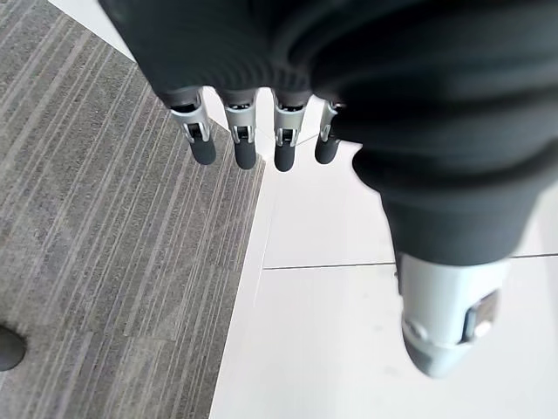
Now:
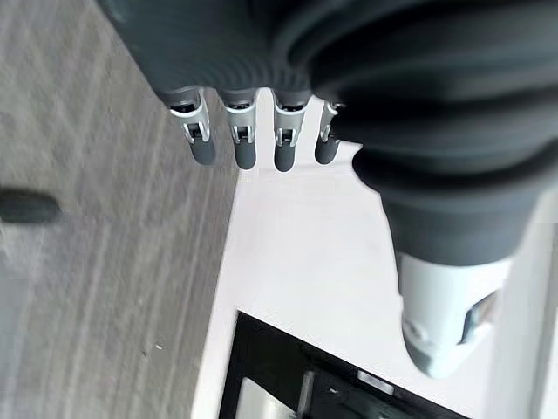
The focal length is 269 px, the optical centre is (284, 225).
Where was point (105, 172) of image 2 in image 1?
[96, 275]
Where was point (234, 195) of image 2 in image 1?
[236, 293]
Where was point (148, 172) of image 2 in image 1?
[144, 273]
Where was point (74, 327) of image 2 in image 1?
out of view
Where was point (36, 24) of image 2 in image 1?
[53, 138]
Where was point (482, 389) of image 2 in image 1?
out of view
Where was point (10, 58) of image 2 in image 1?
[21, 168]
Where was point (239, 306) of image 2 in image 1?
out of view
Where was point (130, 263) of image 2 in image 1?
[107, 382]
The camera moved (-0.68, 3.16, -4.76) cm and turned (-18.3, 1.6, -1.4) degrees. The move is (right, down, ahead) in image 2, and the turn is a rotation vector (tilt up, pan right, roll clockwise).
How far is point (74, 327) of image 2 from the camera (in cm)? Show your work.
In image 1: out of view, so can't triangulate
Estimated depth ≈ 58.9 cm
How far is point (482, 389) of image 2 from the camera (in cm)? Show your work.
In image 1: out of view, so can't triangulate
Estimated depth ≈ 37.8 cm
